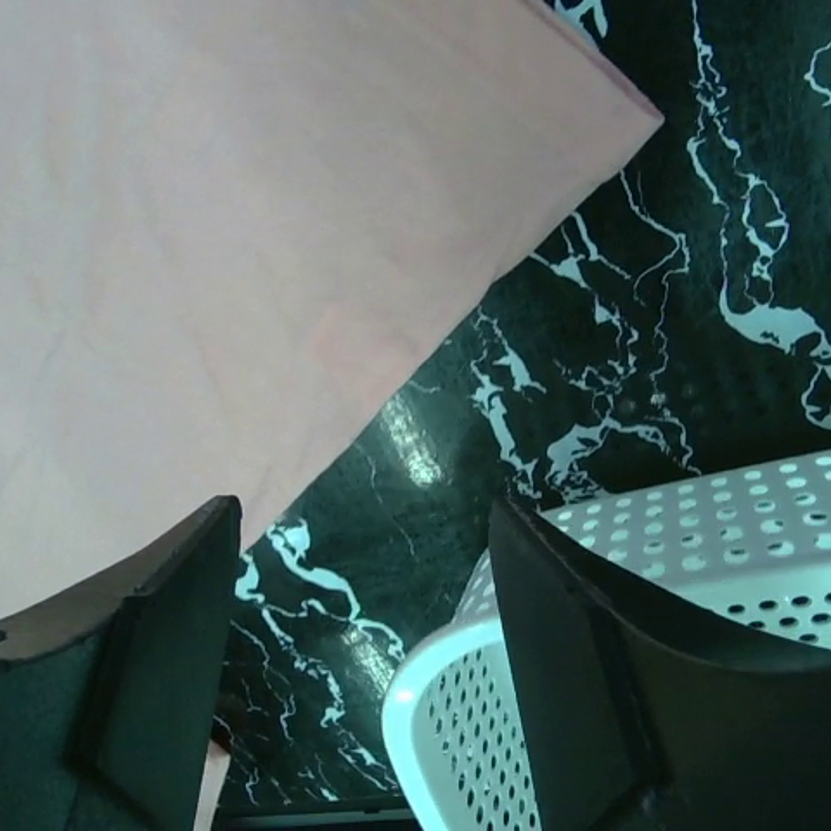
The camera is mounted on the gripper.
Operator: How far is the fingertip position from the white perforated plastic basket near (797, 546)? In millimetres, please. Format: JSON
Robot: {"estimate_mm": 123}
